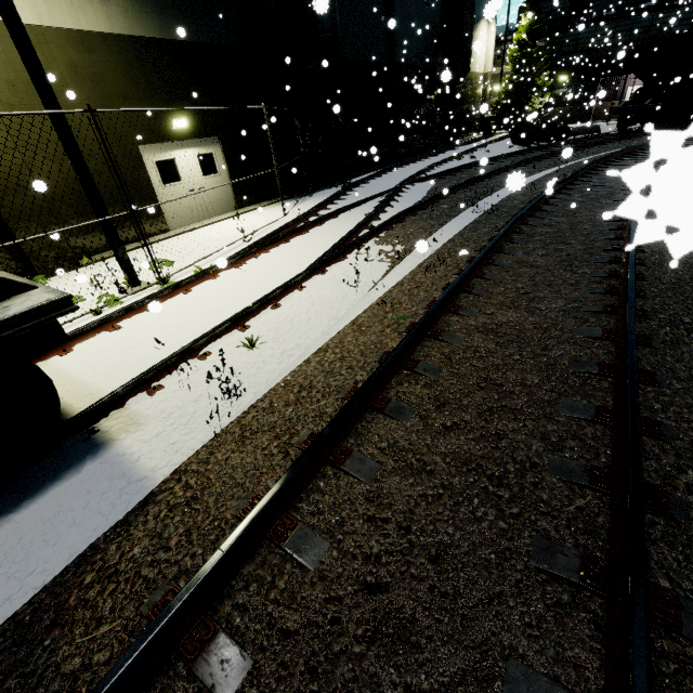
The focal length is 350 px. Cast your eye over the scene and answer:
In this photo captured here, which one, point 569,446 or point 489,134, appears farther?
point 489,134

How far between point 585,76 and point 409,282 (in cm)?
4098

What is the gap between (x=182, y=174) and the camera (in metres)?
11.5

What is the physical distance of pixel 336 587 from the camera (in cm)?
212

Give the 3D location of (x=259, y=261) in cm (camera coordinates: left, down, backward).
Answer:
(189, -184, -752)

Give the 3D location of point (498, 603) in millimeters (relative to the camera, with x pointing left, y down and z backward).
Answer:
(-865, 1463, -1971)

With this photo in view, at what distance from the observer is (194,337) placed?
4.93 metres

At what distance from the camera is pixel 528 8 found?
28922 mm

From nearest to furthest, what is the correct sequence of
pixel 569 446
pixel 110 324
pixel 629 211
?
pixel 629 211, pixel 569 446, pixel 110 324

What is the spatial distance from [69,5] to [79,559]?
1218 cm

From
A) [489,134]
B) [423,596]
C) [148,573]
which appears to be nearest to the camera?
[423,596]

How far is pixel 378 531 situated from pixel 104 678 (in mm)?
1604

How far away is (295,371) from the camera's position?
4223 millimetres

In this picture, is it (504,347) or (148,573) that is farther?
(504,347)

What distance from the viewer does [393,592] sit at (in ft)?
6.79

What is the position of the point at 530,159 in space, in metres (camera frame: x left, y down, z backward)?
(-8.06, -8.20, -15.21)

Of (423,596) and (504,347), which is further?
(504,347)

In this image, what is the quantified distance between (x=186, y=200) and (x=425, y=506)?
12640mm

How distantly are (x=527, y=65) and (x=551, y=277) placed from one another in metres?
39.2

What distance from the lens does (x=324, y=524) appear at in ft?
8.07

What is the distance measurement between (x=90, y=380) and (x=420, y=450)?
157 inches

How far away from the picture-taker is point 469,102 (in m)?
31.7

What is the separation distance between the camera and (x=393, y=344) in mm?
4270
